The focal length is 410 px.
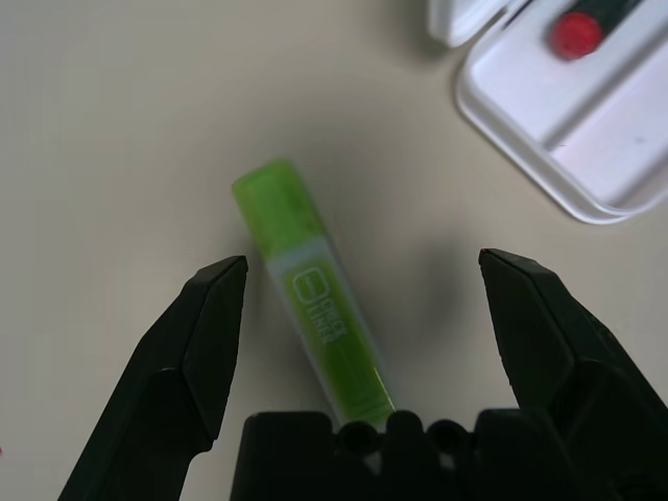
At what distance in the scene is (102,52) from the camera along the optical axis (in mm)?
179

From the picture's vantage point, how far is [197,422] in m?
0.082

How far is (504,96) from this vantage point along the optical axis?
0.529 feet

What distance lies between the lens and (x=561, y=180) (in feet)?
0.519

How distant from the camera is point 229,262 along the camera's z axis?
11.7 cm

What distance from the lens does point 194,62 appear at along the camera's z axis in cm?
17.5

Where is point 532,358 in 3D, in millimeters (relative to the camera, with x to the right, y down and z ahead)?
(43, 23, 90)

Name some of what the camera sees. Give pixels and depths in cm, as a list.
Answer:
- light-green highlighter [312, 329]: 15.6 cm

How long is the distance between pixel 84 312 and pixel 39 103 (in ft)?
0.310

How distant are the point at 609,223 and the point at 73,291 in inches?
8.58

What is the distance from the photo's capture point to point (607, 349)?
2.93 inches

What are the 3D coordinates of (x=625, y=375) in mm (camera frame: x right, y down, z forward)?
(49, 21, 69)

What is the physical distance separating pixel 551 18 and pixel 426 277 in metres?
0.112

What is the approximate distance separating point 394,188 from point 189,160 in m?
0.086

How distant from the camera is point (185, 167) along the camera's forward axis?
173 mm
